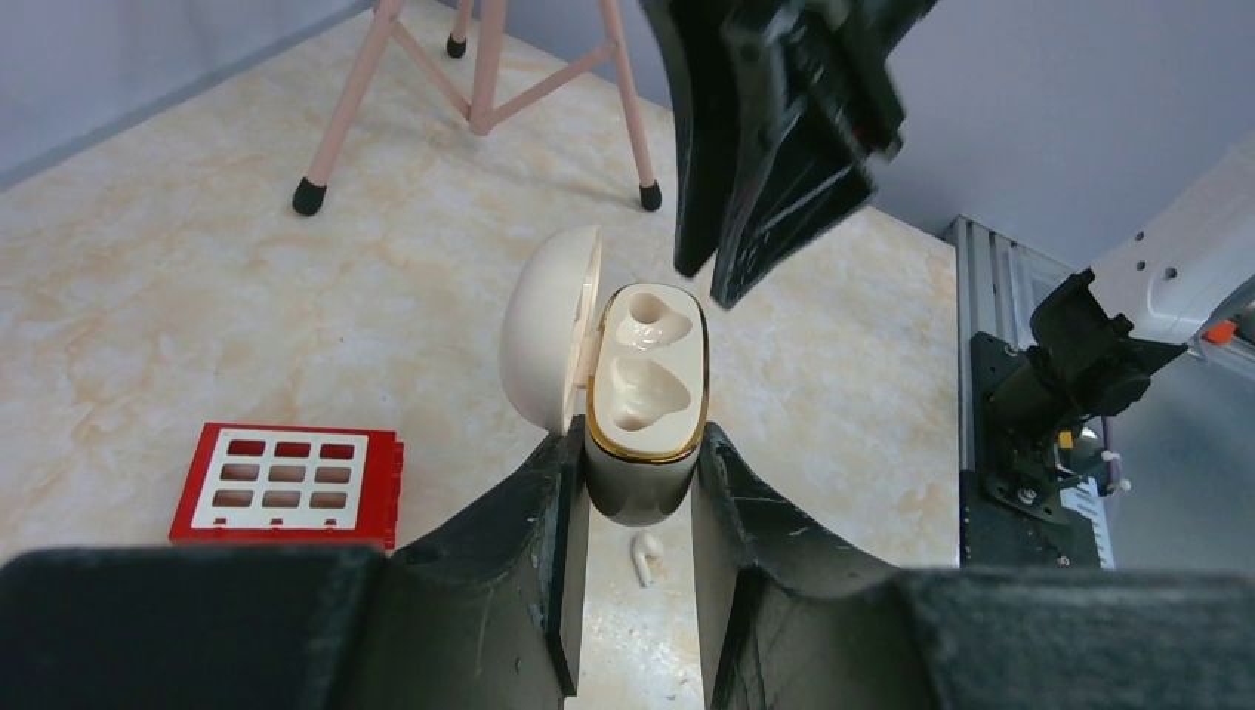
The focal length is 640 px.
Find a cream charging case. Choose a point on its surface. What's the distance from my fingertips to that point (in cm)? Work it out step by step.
Where the fingertips would meet: at (638, 438), depth ≈ 14.9 cm
Cream charging case: at (629, 354), depth ≈ 11.9 cm
Forward = object depth − fingertip depth = 11.9 − 14.9 = -3.0 cm
Right of the fingertips ≈ -0.2 cm
Down from the fingertips ≈ -1.9 cm
Straight-line distance = √(forward² + right² + down²) = √((-3.0)² + (-0.2)² + (-1.9)²) = 3.6 cm
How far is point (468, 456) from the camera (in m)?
0.401
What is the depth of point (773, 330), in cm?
55.5
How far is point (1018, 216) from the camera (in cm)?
75.7
